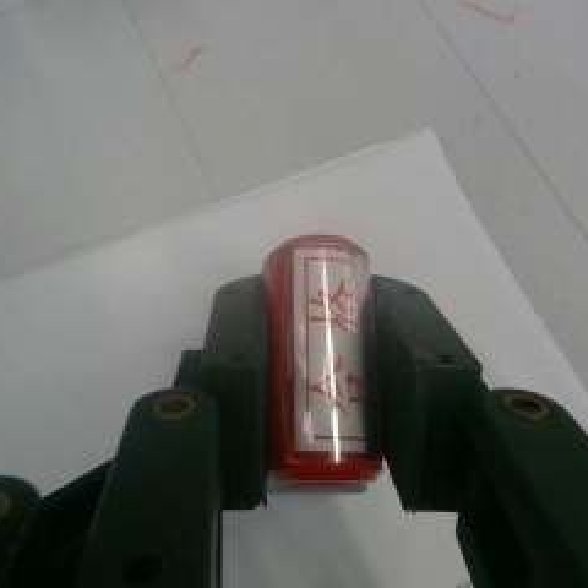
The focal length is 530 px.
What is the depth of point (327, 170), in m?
0.15
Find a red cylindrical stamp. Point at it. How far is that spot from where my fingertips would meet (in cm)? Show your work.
Where the fingertips would meet: pixel (310, 334), depth ≈ 11.2 cm
Red cylindrical stamp: pixel (317, 265), depth ≈ 10.0 cm
Forward = object depth − fingertip depth = 10.0 − 11.2 = -1.2 cm
Right of the fingertips ≈ 0.0 cm
Down from the fingertips ≈ -1.4 cm
Total distance = √(forward² + right² + down²) = √((-1.2)² + 0.0² + (-1.4)²) = 1.8 cm
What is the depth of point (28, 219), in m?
0.14
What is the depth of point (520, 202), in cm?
15.2
